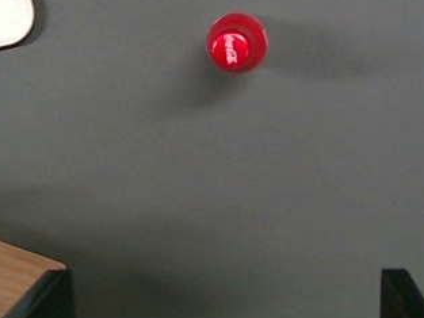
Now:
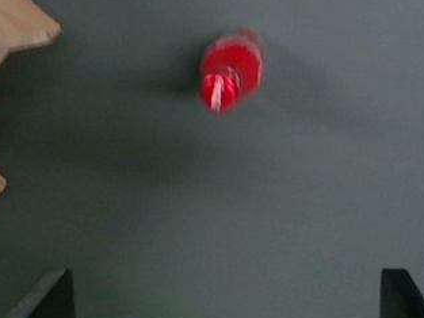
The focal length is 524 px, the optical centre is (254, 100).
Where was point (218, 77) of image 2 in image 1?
[226, 37]
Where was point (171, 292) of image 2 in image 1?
[270, 312]
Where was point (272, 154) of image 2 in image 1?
[313, 127]
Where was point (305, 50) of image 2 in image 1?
[301, 13]
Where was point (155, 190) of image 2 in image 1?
[213, 211]
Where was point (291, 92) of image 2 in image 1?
[305, 58]
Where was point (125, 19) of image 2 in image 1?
[121, 54]
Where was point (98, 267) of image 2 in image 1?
[188, 315]
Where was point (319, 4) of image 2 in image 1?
out of view
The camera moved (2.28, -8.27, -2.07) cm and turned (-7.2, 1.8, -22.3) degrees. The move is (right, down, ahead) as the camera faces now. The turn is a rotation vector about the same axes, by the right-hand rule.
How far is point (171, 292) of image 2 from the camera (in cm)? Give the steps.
Match in image 1: (270, 312)
Lens distortion: small
Without the rotation = (270, 312) rotated by (7.2, -1.8, 22.3) degrees = (187, 228)
Shift in y = 228 − 292 = -64 px
Pixels from centre = 228 − 100 = 128 px
Depth = (focal length × move down − pixels from centre × move ahead) ÷ shift = (524 × (-8.27) − 128 × (-2.07)) ÷ (-64) = (-4333.48 − (-264.96)) ÷ (-64) = -4068.52 ÷ (-64) = 63.6 cm
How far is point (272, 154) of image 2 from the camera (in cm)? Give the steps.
Match in image 1: (313, 127)
Lens distortion: small
Without the rotation = (313, 127) rotated by (7.2, -1.8, 22.3) degrees = (295, 80)
Shift in y = 80 − 154 = -74 px
Pixels from centre = 80 − 100 = -20 px
Depth = (focal length × move down − pixels from centre × move ahead) ÷ shift = (524 × (-8.27) − (-20) × (-2.07)) ÷ (-74) = (-4333.48 − 41.4) ÷ (-74) = -4374.88 ÷ (-74) = 59.1 cm
